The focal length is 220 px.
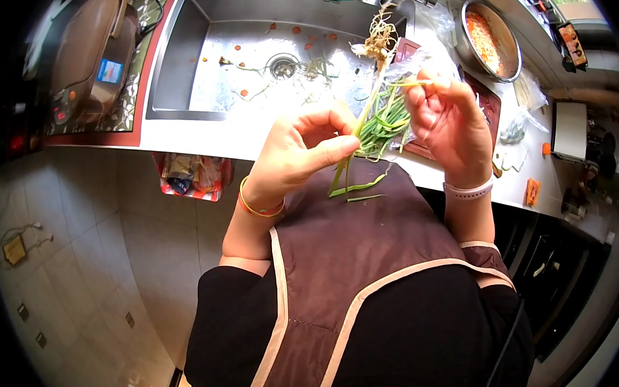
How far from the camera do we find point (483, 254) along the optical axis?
21.9 centimetres

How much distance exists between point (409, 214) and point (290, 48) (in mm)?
609

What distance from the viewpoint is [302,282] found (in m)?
0.186

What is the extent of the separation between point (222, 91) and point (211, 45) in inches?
7.00

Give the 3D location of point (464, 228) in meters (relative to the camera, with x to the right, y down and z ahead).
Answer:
(0.211, 0.048, 0.240)

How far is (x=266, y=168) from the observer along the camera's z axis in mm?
196

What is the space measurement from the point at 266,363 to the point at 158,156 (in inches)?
24.13

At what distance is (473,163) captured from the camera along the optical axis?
0.163 meters

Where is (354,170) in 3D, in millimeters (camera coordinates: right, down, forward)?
(77, -39, 367)

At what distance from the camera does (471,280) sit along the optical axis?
7.21 inches

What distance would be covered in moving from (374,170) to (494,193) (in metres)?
0.509

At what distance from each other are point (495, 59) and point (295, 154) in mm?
667

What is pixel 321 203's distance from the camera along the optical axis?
0.277 meters

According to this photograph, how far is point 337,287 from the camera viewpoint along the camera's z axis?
0.604 feet

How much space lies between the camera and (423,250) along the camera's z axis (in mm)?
208

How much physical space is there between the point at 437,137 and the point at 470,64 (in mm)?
474

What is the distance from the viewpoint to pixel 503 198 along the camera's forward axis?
0.534m

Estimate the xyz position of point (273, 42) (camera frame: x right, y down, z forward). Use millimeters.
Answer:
(-120, -479, 564)
